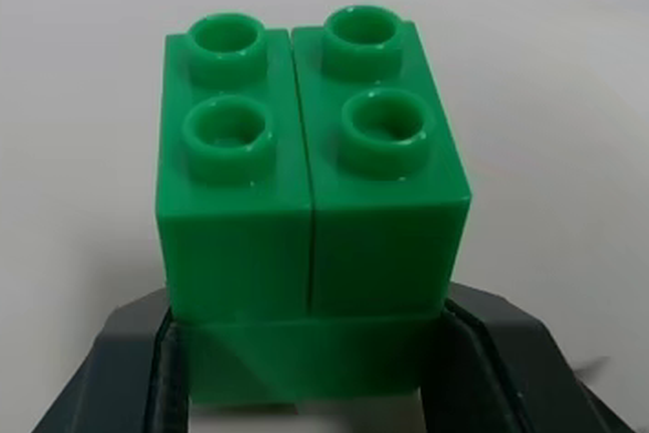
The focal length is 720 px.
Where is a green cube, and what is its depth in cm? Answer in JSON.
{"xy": [233, 203], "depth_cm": 7.6}
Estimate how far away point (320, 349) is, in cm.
9.4
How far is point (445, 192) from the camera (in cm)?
7.5
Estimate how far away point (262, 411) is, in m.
0.097
